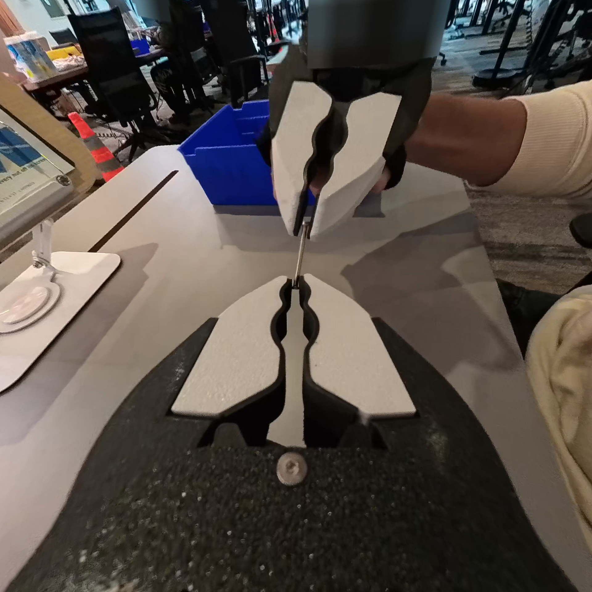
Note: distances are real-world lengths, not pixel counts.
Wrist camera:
Q: What distance separates point 384,367 from point 397,322? Answer in a sentence.
A: My estimate is 202 mm.
Q: I need to know if point 10,334 is closer than 250 mm to the camera. Answer yes or no.
A: no
Q: Which of these is closer to the viewer: point 557,275 or point 26,303? Answer in a sentence.
A: I'd say point 26,303.
